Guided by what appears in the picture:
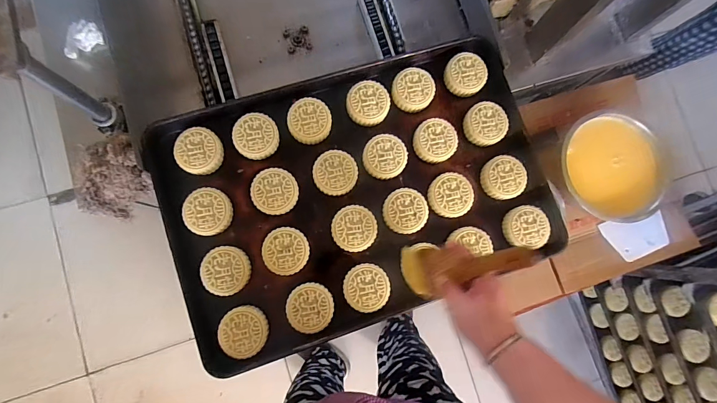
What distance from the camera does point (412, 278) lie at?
537 millimetres

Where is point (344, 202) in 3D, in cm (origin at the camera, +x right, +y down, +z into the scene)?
(-2.3, 0.2, 56.6)

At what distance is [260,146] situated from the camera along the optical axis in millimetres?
546

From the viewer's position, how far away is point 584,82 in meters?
0.79

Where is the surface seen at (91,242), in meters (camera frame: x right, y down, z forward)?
(-0.863, 0.132, 1.121)

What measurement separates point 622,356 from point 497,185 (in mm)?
833

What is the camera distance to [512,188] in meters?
0.57

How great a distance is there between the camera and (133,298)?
1.12 metres

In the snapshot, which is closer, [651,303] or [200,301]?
[200,301]

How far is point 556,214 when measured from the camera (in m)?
0.57

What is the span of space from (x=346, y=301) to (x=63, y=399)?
1.14m

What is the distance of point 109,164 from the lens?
53.6cm

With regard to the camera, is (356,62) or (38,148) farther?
(38,148)

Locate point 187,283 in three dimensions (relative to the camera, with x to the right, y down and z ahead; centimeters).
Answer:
(-25.2, 12.1, 51.0)

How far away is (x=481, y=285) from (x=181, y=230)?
0.43m

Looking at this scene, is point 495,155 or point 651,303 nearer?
point 495,155

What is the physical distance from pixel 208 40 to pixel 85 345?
3.535ft

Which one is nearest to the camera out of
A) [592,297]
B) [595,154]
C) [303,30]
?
[303,30]

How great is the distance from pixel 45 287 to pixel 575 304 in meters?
1.72

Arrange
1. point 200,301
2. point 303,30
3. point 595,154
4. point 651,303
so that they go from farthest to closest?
1. point 651,303
2. point 595,154
3. point 303,30
4. point 200,301

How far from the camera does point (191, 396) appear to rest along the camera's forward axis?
3.672 ft

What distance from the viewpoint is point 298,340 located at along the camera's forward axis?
52.1 cm

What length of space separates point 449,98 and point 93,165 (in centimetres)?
59.0
